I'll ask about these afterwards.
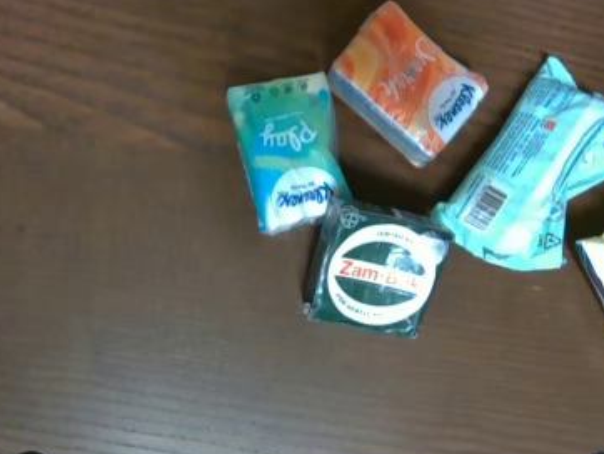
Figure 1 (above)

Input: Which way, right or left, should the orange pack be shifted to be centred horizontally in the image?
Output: Left
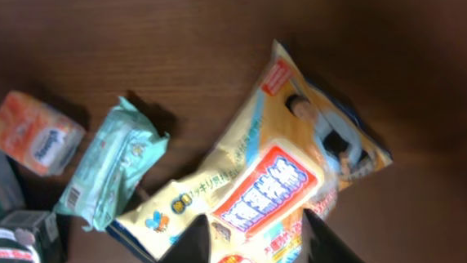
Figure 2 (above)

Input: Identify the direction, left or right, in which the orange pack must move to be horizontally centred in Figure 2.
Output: Right
